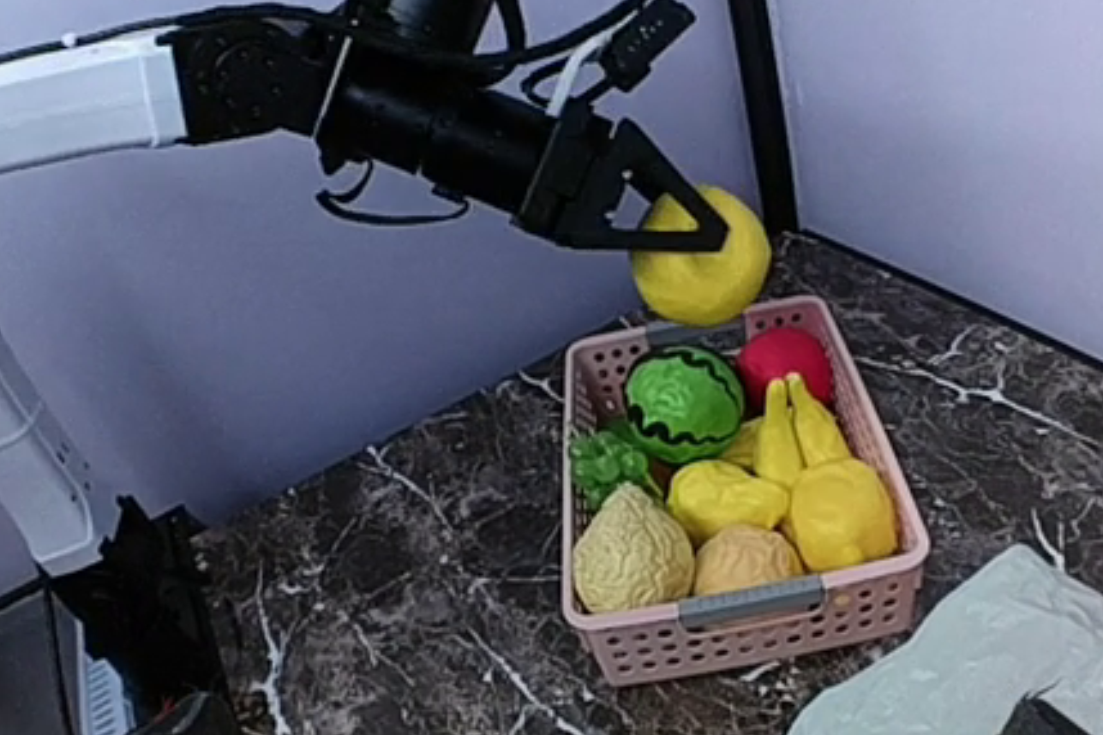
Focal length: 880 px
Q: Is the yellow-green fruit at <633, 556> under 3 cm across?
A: No
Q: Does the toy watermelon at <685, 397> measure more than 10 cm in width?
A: No
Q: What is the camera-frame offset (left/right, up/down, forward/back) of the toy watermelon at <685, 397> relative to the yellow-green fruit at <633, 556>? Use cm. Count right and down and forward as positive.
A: (+3.5, -7.9, +9.7)
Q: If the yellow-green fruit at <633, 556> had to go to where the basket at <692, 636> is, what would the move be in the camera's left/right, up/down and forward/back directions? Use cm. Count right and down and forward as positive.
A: (+3.4, +5.1, +0.8)
